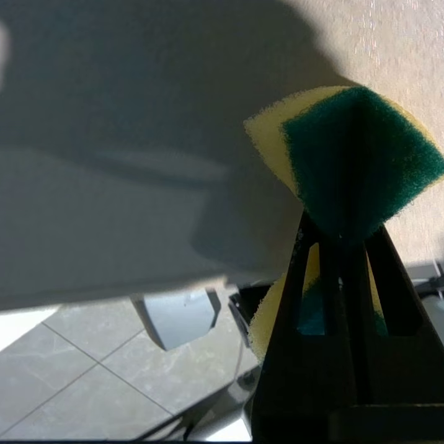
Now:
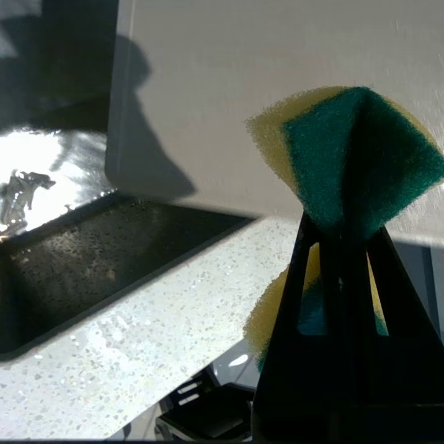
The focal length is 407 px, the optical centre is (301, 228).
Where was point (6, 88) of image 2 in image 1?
out of view
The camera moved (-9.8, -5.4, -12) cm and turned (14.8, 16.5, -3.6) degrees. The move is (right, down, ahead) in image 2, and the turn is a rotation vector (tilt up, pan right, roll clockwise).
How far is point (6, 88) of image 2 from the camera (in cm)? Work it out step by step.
Match in image 1: out of view, so can't triangulate
Depth ≈ 41.1 cm
